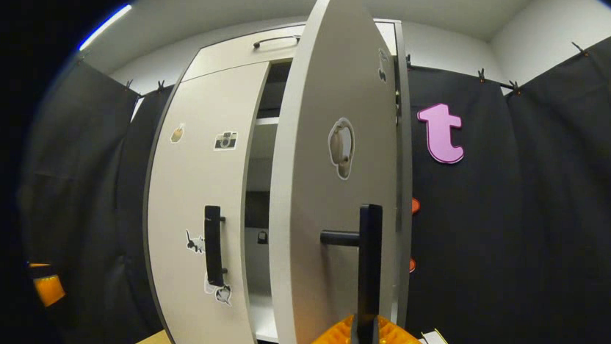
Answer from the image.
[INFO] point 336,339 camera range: 0.088 metres
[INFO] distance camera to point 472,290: 0.450 metres
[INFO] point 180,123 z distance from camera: 0.374 metres
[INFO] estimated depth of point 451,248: 0.503 metres
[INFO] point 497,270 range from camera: 0.442 metres
